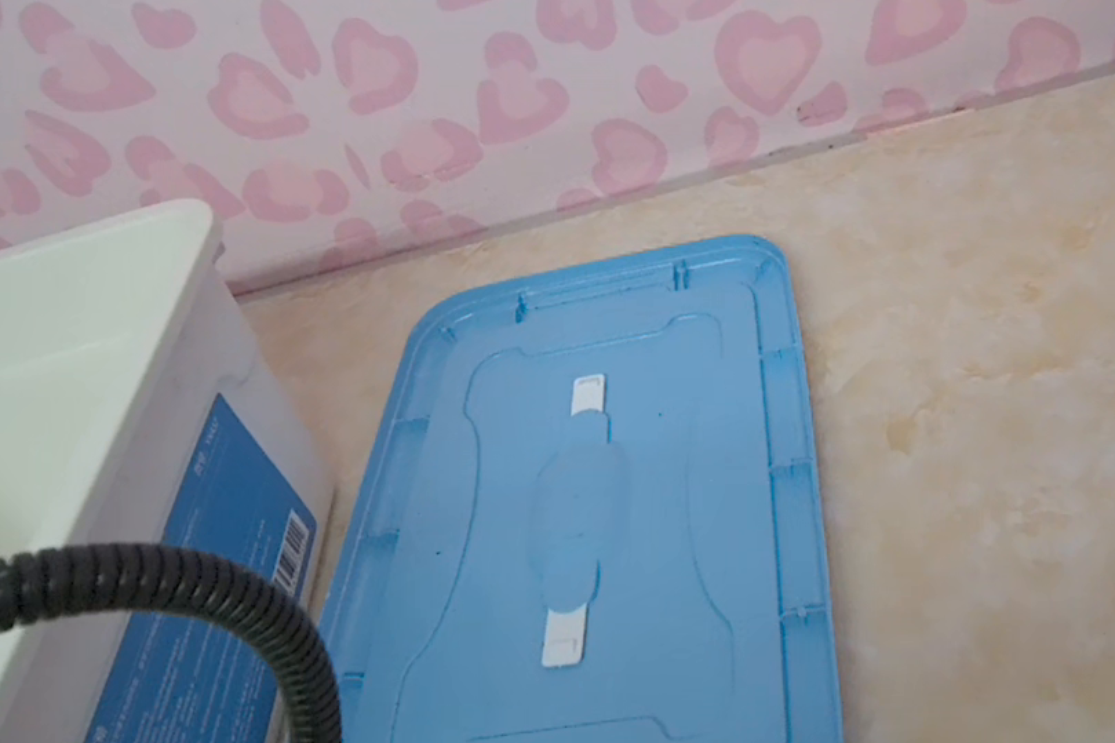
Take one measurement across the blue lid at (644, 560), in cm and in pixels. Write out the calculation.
Actual size ≈ 24.8 cm
Edge pixels: (330, 593), (822, 542)
Size in pixels = √((822 - 330)² + (593 - 542)²) = 495 px
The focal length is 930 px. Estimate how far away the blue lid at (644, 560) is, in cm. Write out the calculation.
Distance from the camera = focal length × actual size / size in pixels = 930 × 24.8 / 495 = 46.6 cm
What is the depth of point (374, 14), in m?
0.608
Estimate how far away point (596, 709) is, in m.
0.395
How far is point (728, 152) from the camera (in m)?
0.686
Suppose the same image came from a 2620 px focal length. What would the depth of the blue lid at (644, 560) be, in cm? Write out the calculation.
Distance from the camera = focal length × actual size / size in pixels = 2620 × 24.8 / 495 = 131.3 cm
